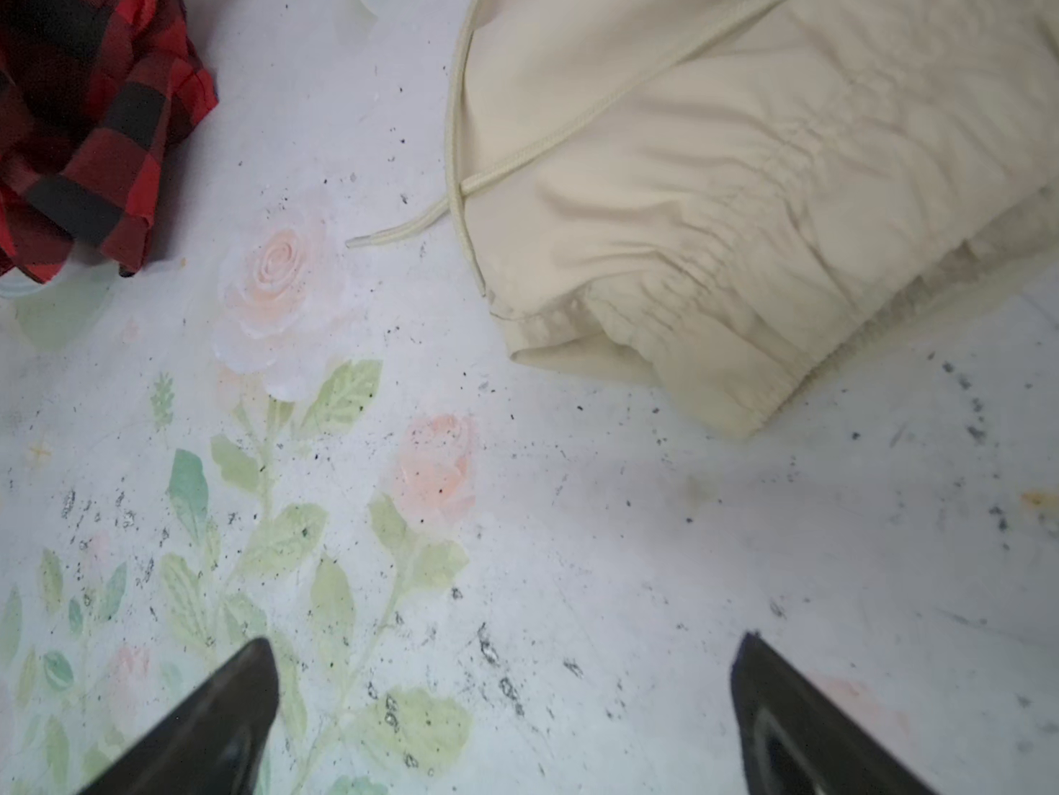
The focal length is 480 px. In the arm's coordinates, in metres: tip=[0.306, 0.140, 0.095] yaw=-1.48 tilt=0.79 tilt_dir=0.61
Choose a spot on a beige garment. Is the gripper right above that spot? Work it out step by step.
Beige garment: at (927, 99)
Going straight down, the gripper lands at: (607, 582)
Offset right in the image: about 0.090 m
Offset up in the image: about 0.111 m
Image right, in the arm's axes = (cos(yaw), sin(yaw)) = (cos(-1.48), sin(-1.48)) = (0.091, -0.996)
Image up, in the arm's axes = (-sin(yaw), cos(yaw)) = (0.996, 0.091)
Move = offset right * image right + offset up * image up = 0.090 * (0.091, -0.996) + 0.111 * (0.996, 0.091) = (0.119, -0.080) m
Goal = tip + move = (0.306, 0.140) + (0.119, -0.080) = (0.425, 0.060) m
Distance to move = sqrt(0.119^2 + (-0.080)^2) = 0.143 m
Lined up (within 0.02 m)? 0.143 >= 0.02, so no
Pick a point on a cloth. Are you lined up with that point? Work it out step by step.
Cloth: at (14, 69)
Going straight down, the gripper lands at: (607, 582)
Offset right in the image: about -0.311 m
Offset up in the image: about 0.251 m
Image right, in the arm's axes = (cos(yaw), sin(yaw)) = (cos(-1.48), sin(-1.48)) = (0.091, -0.996)
Image up, in the arm's axes = (-sin(yaw), cos(yaw)) = (0.996, 0.091)
Move = offset right * image right + offset up * image up = -0.311 * (0.091, -0.996) + 0.251 * (0.996, 0.091) = (0.222, 0.333) m
Goal = tip + move = (0.306, 0.140) + (0.222, 0.333) = (0.528, 0.473) m
Distance to move = sqrt(0.222^2 + 0.333^2) = 0.400 m
Lined up (within 0.02 m)? 0.400 >= 0.02, so no
